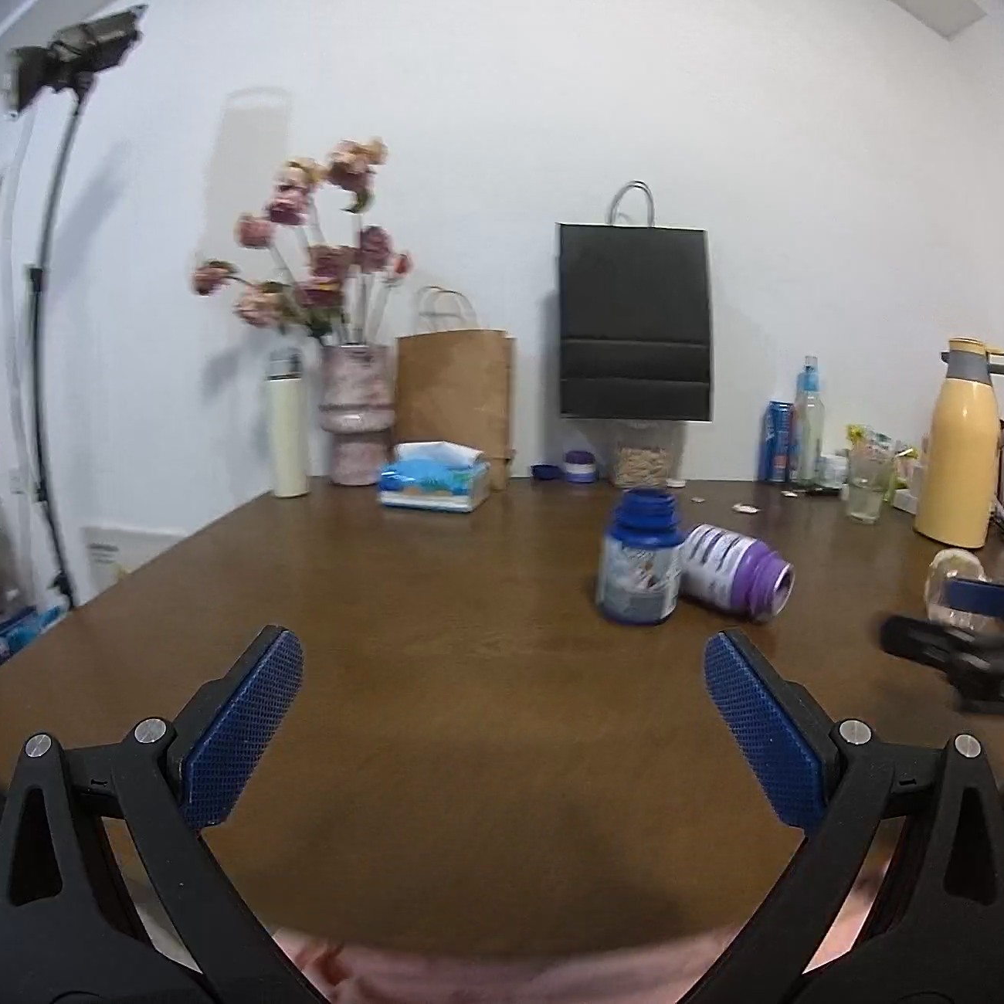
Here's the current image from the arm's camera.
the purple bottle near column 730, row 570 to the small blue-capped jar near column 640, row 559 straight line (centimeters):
8.0
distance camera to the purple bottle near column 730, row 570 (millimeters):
341
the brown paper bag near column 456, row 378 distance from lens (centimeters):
77.2
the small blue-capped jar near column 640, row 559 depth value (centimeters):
33.4
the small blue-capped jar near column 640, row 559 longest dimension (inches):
4.1
